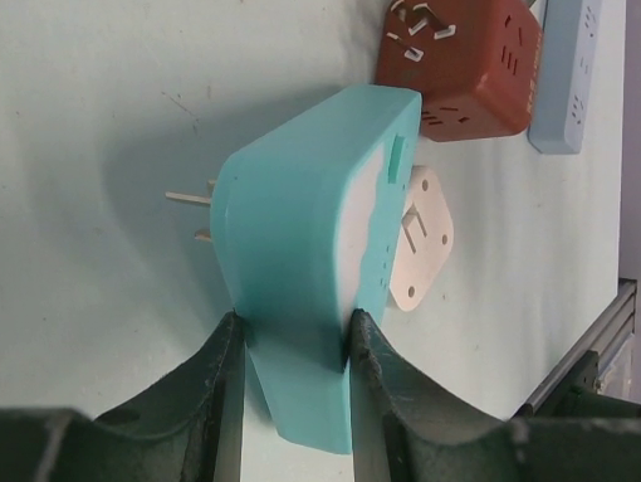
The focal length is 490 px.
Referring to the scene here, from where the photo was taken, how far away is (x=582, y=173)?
493mm

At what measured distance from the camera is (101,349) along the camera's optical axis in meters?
0.15

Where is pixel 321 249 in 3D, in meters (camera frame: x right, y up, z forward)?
(0.000, -0.002, 0.111)

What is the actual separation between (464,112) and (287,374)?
0.471ft

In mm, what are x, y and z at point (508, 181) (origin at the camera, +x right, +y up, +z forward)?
(136, 43, 362)

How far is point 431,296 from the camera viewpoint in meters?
0.29

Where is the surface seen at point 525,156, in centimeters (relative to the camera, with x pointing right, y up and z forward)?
(15.7, 6.4, 38.3)

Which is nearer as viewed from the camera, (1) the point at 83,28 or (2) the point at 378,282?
(1) the point at 83,28

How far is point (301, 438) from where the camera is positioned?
182 mm

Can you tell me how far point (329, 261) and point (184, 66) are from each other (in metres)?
0.10

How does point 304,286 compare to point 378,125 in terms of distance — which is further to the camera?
point 378,125

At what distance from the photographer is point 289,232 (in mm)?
111

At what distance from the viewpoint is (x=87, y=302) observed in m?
0.14

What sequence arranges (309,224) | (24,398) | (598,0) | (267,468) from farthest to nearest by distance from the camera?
(598,0)
(267,468)
(24,398)
(309,224)

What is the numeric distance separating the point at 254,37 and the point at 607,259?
553mm

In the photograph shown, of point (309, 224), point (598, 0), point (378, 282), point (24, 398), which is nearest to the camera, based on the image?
point (309, 224)

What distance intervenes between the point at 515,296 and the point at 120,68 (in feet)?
1.10

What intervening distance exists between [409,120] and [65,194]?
0.12m

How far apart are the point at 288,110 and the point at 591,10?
0.31 m

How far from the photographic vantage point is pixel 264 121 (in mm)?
191

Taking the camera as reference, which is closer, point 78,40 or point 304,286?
point 304,286

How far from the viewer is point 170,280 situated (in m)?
0.17

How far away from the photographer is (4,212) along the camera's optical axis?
0.13 m
